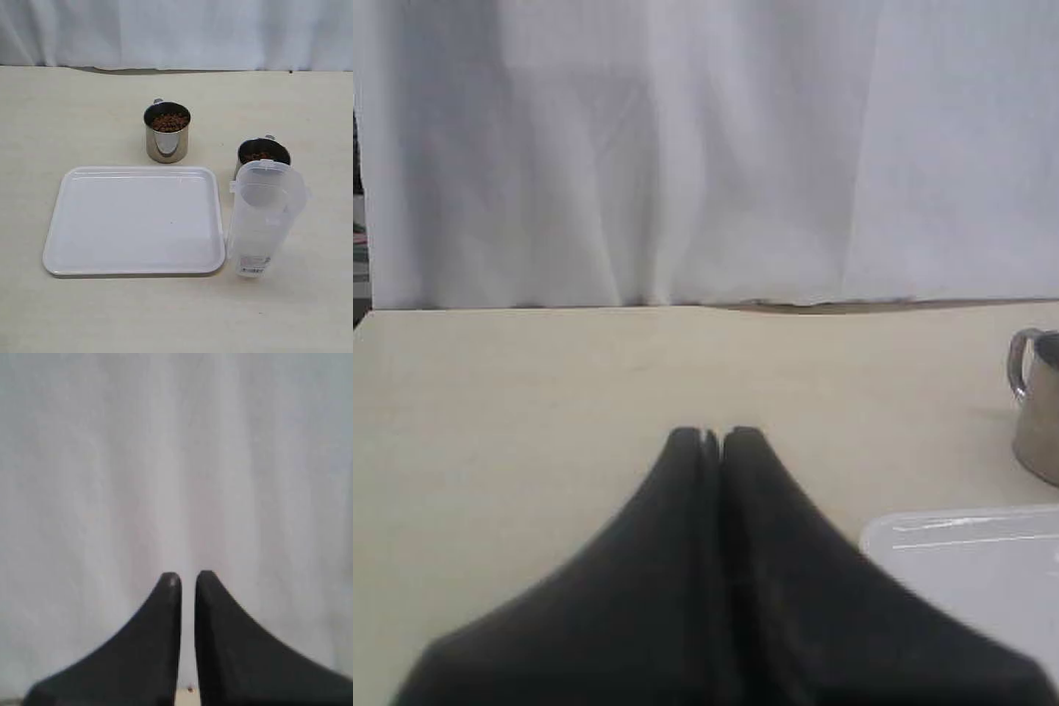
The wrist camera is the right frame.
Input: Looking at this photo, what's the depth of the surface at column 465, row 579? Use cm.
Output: About 39.2 centimetres from the camera.
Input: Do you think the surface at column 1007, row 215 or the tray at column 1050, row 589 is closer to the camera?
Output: Looks like the tray at column 1050, row 589.
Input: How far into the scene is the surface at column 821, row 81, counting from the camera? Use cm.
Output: Looks like 59.9 centimetres.
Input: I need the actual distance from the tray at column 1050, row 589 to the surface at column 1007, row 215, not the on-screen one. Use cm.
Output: It's about 39.9 centimetres.
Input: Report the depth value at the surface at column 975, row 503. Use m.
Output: I'd say 0.450 metres.
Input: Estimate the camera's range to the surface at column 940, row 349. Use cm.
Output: The surface at column 940, row 349 sits about 63.4 centimetres away.
